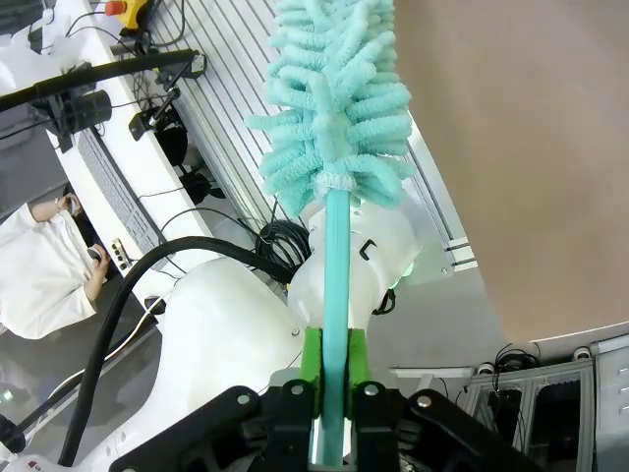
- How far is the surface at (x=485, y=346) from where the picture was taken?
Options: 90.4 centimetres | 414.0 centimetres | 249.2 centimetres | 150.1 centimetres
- 150.1 centimetres
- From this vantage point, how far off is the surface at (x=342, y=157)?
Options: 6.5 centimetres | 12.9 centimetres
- 12.9 centimetres
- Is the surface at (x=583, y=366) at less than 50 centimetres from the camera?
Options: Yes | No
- No
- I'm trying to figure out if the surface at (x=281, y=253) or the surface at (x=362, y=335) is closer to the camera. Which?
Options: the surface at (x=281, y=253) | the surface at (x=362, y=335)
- the surface at (x=362, y=335)
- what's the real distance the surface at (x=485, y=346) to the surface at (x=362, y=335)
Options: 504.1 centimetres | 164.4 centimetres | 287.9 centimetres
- 164.4 centimetres
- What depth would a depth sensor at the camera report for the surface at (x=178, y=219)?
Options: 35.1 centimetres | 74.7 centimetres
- 74.7 centimetres
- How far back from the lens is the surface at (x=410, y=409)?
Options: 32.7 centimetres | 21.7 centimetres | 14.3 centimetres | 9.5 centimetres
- 9.5 centimetres
